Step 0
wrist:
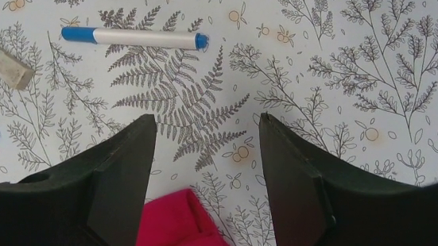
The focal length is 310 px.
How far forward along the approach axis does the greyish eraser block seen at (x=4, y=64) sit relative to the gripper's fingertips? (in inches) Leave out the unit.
3.9
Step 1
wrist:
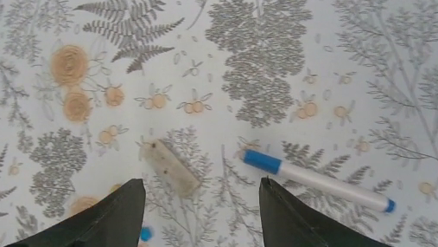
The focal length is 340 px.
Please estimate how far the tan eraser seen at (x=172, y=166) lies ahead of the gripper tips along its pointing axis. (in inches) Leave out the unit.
3.5
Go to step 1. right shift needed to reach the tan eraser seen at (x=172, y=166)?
no
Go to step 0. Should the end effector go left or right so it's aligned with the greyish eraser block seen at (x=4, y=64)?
left
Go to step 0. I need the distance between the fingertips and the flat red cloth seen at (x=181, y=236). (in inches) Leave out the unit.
4.9
